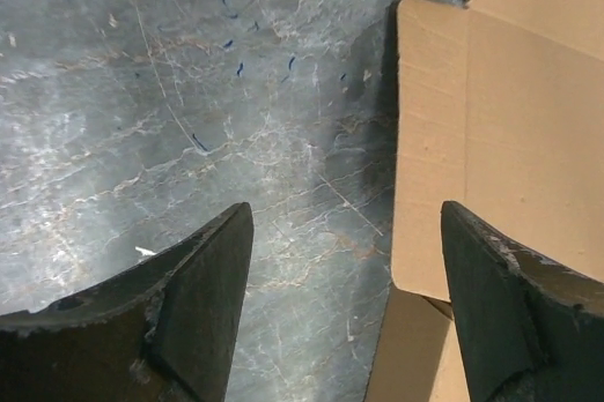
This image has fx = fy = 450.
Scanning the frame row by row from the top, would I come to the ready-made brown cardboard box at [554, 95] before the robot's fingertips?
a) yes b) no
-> a)
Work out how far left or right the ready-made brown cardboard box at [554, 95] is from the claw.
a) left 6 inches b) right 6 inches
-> b)
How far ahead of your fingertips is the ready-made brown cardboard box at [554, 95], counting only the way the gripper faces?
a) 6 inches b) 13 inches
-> a)
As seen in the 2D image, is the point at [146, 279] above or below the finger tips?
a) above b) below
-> b)
